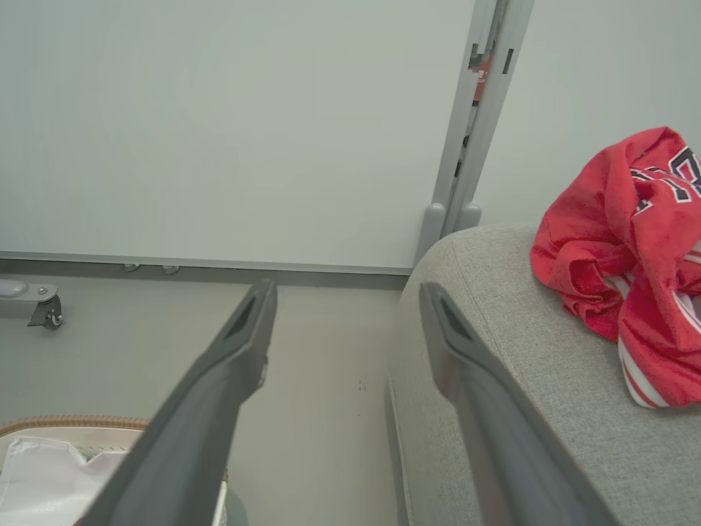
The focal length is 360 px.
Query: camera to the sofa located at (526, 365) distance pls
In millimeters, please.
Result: 266
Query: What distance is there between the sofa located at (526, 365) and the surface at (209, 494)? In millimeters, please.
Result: 259
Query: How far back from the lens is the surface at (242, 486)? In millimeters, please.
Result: 481
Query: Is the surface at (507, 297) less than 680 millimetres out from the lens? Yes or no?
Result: yes
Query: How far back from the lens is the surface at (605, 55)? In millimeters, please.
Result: 577
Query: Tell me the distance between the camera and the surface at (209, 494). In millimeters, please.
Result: 63
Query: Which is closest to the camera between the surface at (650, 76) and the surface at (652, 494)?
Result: surface at (652, 494)
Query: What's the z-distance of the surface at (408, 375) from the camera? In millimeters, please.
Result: 404
